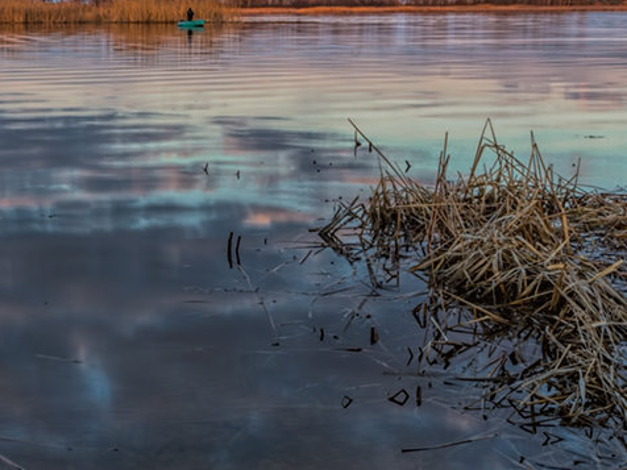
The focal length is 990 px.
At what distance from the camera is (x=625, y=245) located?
8.30 meters

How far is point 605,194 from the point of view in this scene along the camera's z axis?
32.0 feet

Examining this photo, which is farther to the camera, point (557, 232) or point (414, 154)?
point (414, 154)

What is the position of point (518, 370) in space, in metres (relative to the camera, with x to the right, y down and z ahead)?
(1.10, 0.75, 5.70)

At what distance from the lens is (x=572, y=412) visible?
16.9 ft

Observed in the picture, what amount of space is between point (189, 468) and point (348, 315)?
2.44 meters

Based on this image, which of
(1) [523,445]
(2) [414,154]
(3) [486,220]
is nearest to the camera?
(1) [523,445]

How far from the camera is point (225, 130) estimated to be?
14.3m

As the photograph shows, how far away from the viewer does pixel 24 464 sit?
4.19 m

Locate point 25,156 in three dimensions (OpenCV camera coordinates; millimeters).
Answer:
(-3496, -971, 11658)

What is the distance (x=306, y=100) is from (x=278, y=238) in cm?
1056

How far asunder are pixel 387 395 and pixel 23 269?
320 centimetres

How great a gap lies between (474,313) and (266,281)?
1503mm

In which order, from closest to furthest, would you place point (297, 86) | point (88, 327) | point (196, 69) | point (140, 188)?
1. point (88, 327)
2. point (140, 188)
3. point (297, 86)
4. point (196, 69)

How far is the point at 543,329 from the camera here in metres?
6.24

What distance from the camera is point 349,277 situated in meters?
7.42

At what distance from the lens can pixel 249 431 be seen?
4.66 m

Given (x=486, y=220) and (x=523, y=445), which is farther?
(x=486, y=220)

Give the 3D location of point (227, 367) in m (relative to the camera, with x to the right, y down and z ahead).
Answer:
(-0.48, 0.74, 5.45)

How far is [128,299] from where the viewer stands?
6.58 meters

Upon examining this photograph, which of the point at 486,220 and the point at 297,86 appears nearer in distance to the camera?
the point at 486,220

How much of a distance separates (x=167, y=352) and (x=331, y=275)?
2.07 metres

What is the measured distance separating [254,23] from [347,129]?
61.1 m
